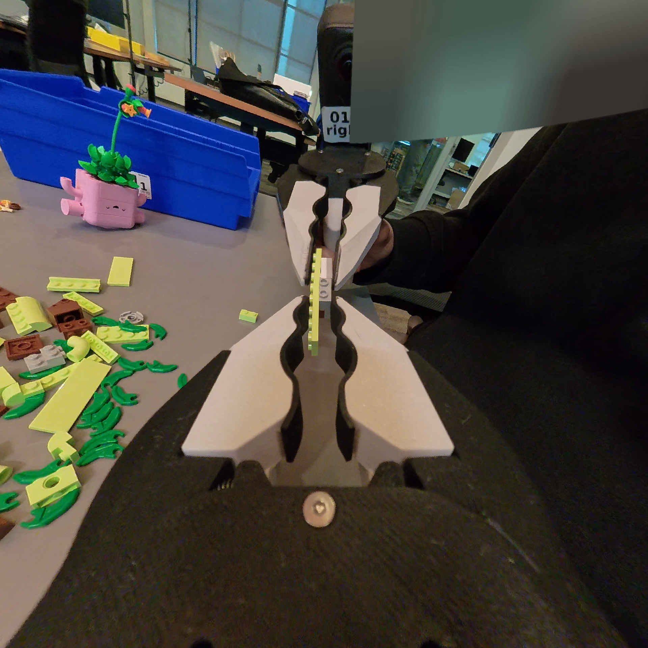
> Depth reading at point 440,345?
10.5 in
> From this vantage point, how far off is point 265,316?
10.9 in
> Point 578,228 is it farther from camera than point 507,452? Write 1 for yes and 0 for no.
1
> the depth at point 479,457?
2.5 in
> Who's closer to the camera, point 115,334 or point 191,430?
point 191,430
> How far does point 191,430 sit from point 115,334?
7.1 in
